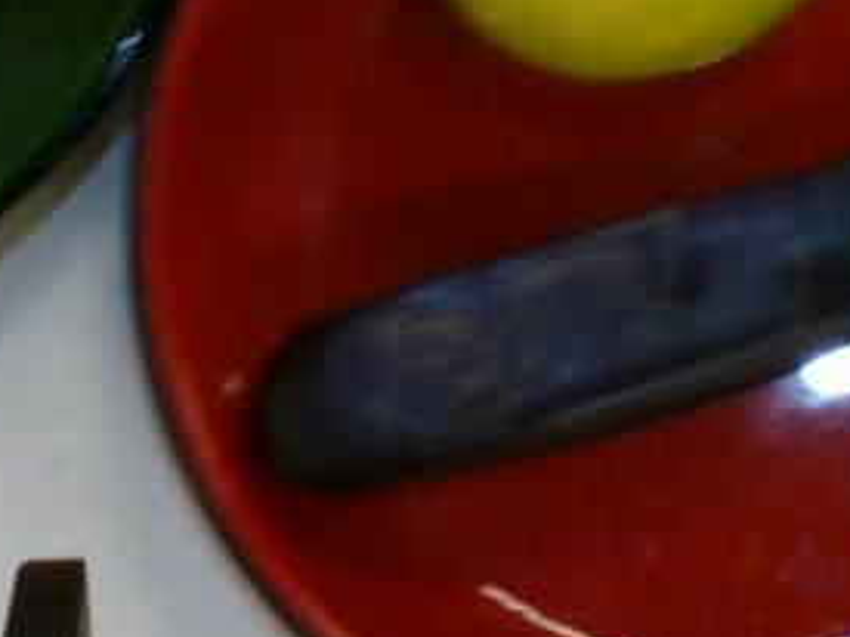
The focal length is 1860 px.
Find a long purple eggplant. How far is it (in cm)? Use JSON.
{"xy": [629, 323], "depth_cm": 34.9}
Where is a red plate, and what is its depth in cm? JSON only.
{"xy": [656, 626], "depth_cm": 37.1}
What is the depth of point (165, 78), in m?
0.383
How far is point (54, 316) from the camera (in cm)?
41.5
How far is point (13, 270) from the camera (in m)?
0.420
